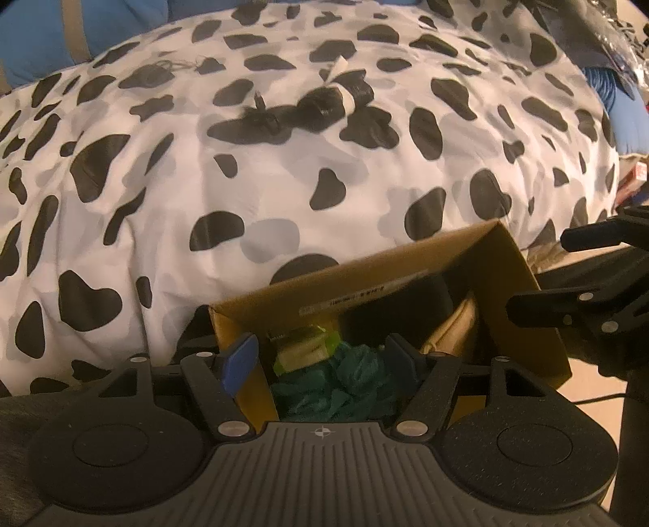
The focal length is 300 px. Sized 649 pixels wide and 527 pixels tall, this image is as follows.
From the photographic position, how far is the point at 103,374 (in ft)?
0.797

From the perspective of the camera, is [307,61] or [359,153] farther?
[307,61]

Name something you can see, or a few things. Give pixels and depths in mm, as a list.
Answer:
- cardboard box (406,276): 271 mm

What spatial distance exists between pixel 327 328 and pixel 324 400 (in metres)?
0.073

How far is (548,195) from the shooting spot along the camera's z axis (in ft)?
1.067

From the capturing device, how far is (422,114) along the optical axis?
0.310 m

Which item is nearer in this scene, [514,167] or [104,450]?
[104,450]

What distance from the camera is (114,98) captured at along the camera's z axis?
0.292m

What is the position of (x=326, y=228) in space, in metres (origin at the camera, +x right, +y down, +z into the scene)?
(0.004, -0.035, 0.259)

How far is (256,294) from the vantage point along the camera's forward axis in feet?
0.675

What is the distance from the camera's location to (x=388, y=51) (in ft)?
1.205

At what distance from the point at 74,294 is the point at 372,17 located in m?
0.618

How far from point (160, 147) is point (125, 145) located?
0.194 feet

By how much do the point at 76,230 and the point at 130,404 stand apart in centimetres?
25.7

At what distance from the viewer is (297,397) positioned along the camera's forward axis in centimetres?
24.8

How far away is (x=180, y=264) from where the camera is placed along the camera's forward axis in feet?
0.752

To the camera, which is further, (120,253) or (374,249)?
(374,249)

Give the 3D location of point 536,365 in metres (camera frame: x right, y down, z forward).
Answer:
(0.207, 0.092, 0.226)
